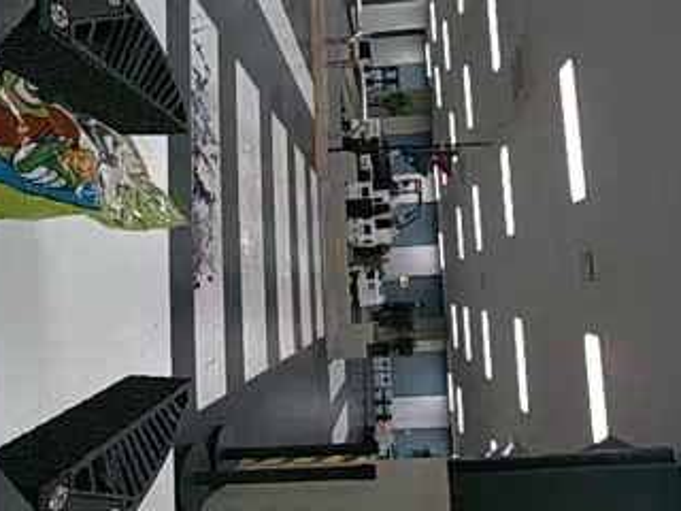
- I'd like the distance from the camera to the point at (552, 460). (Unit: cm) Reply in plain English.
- The range from the camera to the point at (552, 460) is 142.8 centimetres.
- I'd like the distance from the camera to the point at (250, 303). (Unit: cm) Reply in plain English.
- Looking through the camera, the point at (250, 303) is about 328.3 centimetres away.
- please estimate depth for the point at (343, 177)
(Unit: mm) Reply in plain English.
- Along the camera's viewing axis, the point at (343, 177) is 6973 millimetres out.
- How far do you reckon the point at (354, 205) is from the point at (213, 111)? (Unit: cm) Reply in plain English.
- Taking depth into account, the point at (354, 205) and the point at (213, 111) are 677.4 centimetres apart.
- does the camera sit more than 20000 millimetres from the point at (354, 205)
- No
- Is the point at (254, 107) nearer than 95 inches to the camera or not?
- No
